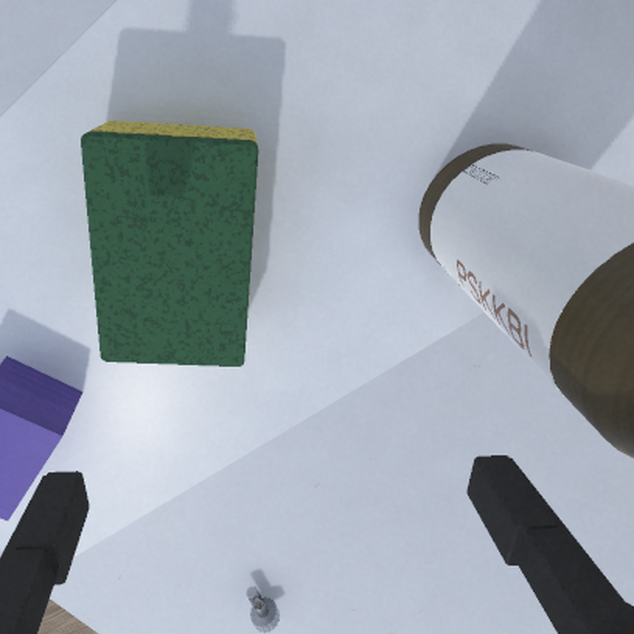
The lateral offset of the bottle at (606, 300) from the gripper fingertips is 7.2 centimeters right.
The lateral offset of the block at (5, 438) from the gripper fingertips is 11.9 centimeters left.
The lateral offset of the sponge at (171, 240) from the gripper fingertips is 3.5 centimeters left.
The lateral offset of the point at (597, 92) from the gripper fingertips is 13.4 centimeters right.
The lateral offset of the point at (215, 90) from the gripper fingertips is 1.8 centimeters left.
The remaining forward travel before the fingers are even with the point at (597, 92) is 10.4 centimeters.
